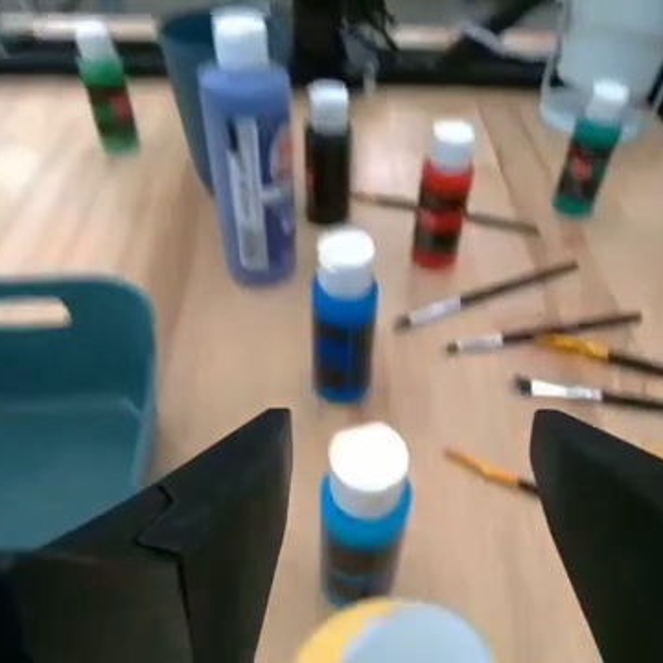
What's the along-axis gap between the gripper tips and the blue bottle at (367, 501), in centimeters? Roughly 6.9 centimeters ahead of the tips.
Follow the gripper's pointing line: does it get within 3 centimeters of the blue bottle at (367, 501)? no
